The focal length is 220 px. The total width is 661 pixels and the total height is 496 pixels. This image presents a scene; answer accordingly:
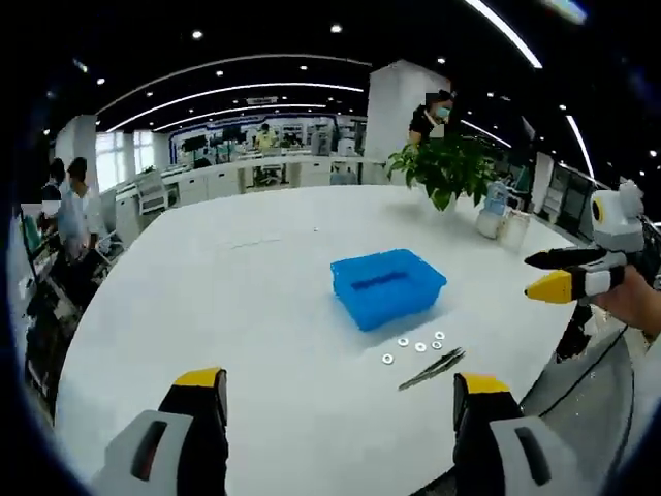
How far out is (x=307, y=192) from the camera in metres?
0.787

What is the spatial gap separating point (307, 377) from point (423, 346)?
158mm

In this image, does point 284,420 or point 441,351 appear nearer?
point 284,420

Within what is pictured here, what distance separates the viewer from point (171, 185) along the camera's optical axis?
1783 millimetres

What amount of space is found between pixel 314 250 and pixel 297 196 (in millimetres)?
372

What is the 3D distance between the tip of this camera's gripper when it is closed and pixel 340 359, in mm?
151

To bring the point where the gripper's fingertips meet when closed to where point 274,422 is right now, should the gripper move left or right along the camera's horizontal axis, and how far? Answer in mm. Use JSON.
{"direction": "left", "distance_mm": 76}

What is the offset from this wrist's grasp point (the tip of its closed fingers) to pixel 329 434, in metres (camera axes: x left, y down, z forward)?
(0.015, 0.115, 0.060)

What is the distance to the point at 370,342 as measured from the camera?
0.907ft

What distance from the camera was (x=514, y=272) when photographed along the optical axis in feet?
1.335

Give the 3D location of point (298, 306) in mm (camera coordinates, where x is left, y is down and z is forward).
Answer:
(65, 63, 328)

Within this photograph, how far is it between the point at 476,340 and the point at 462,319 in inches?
1.77

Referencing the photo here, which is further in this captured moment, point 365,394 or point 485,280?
point 485,280

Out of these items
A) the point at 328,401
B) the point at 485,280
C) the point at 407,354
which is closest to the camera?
the point at 328,401

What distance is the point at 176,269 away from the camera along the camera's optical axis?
39.3 centimetres

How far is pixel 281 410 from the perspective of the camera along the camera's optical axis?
195mm

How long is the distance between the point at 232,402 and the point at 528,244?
2.814ft

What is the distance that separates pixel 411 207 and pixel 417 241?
9.57 inches

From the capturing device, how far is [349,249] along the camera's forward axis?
18.22 inches

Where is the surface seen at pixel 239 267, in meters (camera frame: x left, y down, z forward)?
(0.206, 0.003, 0.405)

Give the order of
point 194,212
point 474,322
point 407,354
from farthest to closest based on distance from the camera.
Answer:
point 194,212 > point 474,322 > point 407,354

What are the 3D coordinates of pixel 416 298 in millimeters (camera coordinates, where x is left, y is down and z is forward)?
(-107, 46, 295)

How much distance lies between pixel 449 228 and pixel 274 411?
1.976ft

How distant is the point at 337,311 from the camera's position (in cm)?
32.2

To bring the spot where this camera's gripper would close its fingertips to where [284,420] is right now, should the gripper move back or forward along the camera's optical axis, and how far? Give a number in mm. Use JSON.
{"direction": "forward", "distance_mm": 70}

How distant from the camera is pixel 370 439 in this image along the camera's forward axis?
0.559 feet
